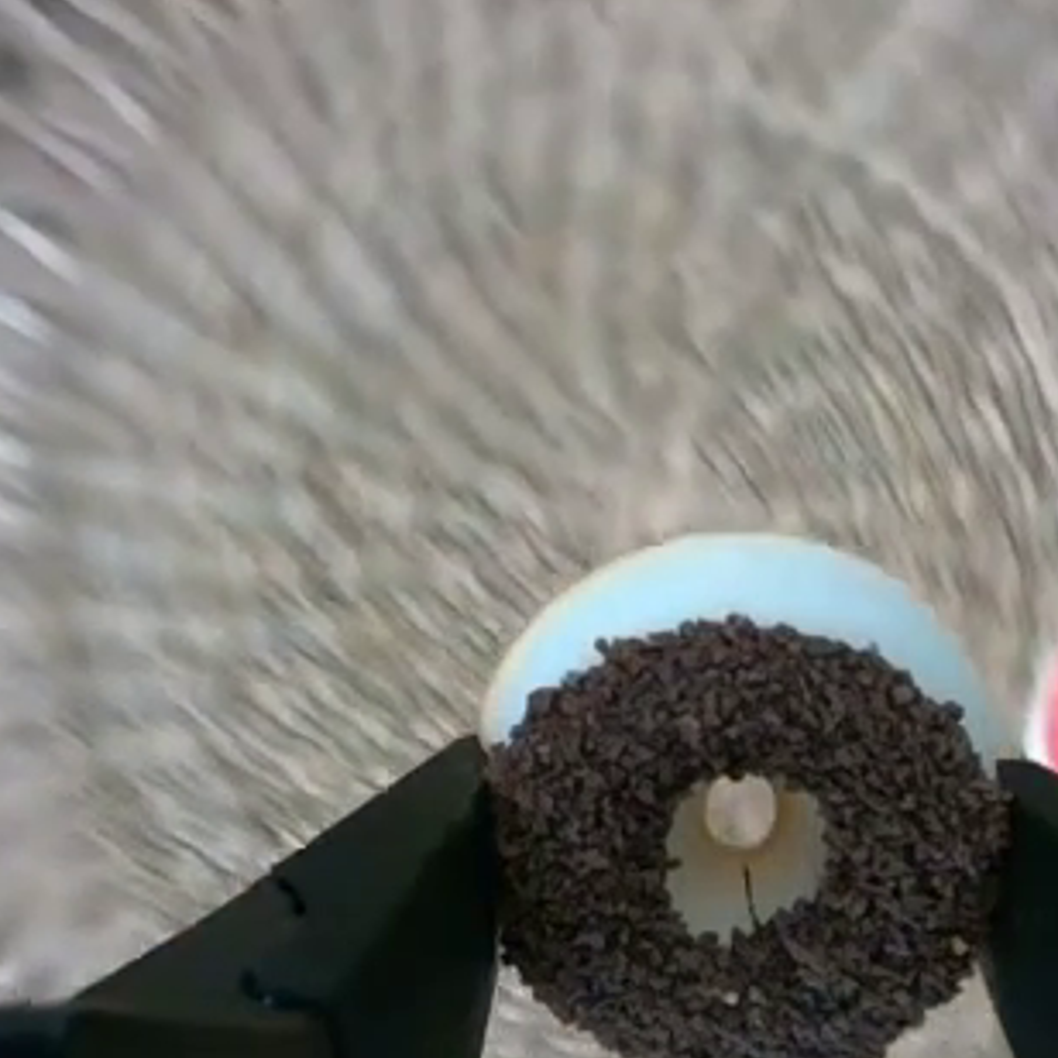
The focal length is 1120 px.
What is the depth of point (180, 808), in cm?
21.8
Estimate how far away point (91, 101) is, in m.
0.216
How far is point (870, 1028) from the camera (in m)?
0.093
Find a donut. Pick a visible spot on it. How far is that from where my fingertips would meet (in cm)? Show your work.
Where the fingertips would meet: pixel (748, 791), depth ≈ 11.0 cm
Donut: pixel (740, 705), depth ≈ 8.7 cm
Ahead = object depth - fingertip depth = 8.7 - 11.0 = -2.3 cm
Right of the fingertips ≈ -0.3 cm
Down from the fingertips ≈ -1.1 cm
Total distance = √(ahead² + right² + down²) = √((-2.3)² + (-0.3)² + (-1.1)²) = 2.6 cm
